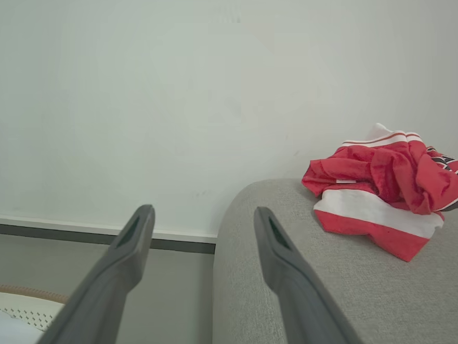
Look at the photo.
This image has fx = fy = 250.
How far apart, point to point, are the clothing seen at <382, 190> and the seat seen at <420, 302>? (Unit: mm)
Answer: Looks like 128 mm.
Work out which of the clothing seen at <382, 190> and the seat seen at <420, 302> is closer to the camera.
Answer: The seat.
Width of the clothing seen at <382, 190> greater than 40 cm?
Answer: no
